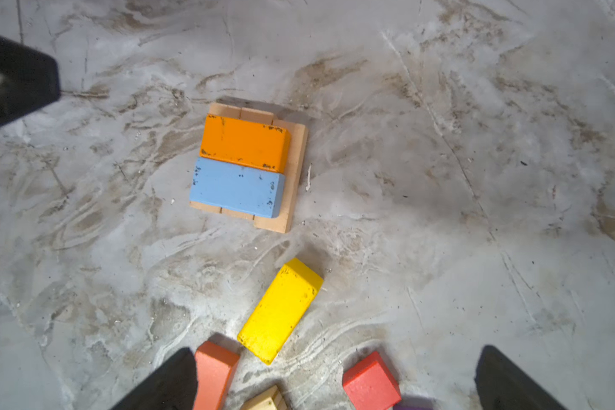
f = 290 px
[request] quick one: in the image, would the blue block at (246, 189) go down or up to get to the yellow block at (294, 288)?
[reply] down
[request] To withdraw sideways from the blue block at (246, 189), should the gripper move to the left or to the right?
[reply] right
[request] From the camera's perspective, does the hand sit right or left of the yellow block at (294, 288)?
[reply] right
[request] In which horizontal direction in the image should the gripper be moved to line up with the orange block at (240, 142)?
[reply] left
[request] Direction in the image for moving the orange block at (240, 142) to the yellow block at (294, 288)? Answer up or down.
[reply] down
